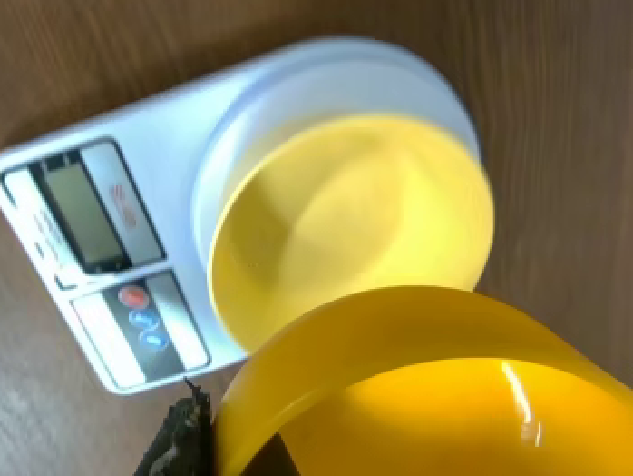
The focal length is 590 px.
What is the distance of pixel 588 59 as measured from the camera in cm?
33.6

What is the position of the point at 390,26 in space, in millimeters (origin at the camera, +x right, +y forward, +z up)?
(35, 288, 102)

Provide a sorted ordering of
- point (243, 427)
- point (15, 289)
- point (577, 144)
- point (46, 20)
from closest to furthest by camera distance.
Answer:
point (243, 427), point (46, 20), point (15, 289), point (577, 144)

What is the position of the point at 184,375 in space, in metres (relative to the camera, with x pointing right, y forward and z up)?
(-0.074, 0.323, -0.076)

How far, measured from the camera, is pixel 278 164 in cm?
25.8

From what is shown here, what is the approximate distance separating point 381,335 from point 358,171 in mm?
192

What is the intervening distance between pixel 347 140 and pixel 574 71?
152 mm

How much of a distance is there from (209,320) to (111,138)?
11.1 cm

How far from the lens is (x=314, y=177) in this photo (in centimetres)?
26.6

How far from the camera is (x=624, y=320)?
17.83 inches

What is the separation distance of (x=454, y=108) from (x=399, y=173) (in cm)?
3.9

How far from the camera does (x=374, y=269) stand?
297mm

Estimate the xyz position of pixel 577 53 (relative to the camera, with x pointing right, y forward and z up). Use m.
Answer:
(0.137, 0.331, 0.098)

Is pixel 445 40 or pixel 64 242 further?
pixel 445 40

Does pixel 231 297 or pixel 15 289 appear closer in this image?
pixel 231 297

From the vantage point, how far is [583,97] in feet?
1.136

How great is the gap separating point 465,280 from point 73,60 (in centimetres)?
19.5

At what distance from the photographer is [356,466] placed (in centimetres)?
11.3

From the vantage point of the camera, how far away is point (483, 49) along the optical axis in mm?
311

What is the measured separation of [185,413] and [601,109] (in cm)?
33.9

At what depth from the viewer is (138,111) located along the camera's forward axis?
0.803 ft

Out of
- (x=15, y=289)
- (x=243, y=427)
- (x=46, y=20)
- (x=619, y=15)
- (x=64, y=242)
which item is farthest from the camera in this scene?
(x=619, y=15)

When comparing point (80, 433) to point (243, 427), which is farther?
point (80, 433)
